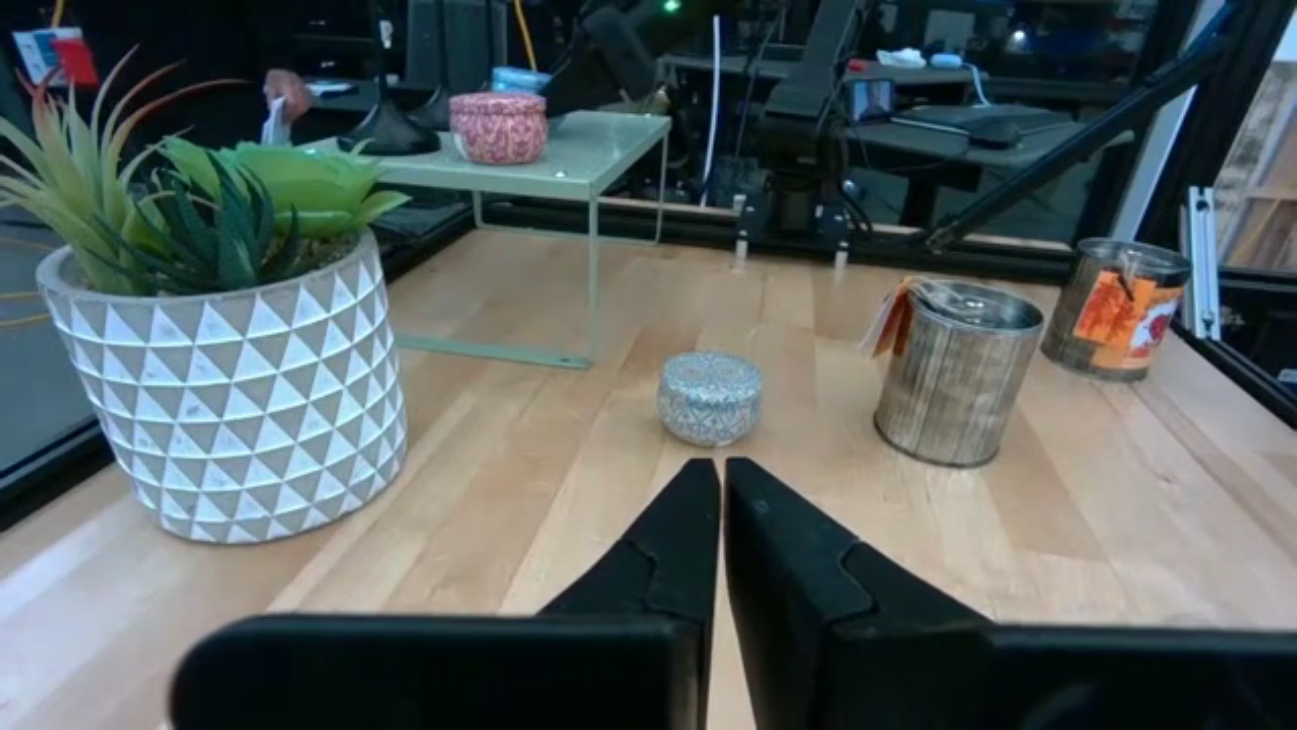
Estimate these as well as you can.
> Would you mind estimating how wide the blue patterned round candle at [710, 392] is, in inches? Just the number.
2.3
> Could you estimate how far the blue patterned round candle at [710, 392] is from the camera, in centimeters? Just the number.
37.3
